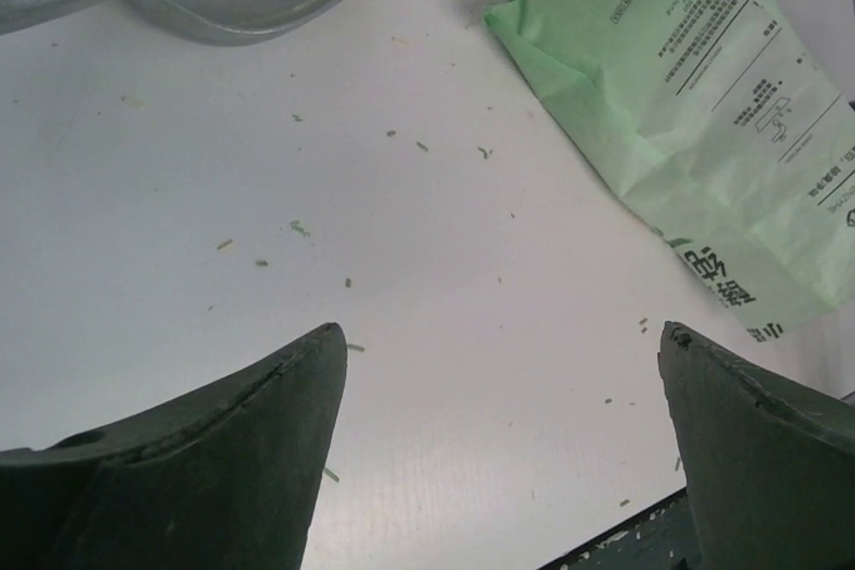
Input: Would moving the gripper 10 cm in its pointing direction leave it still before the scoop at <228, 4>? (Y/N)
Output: Y.
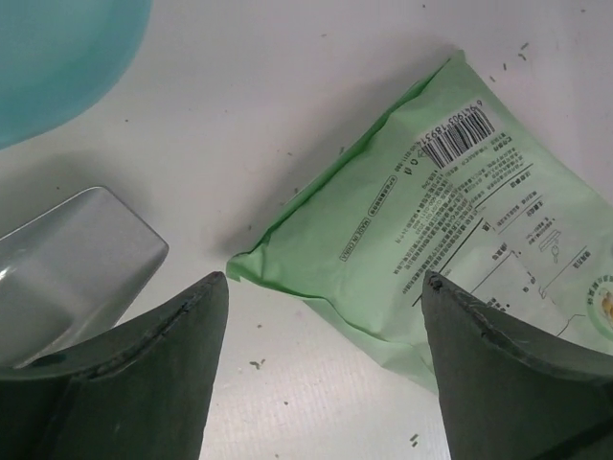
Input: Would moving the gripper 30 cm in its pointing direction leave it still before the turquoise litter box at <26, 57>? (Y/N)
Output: N.
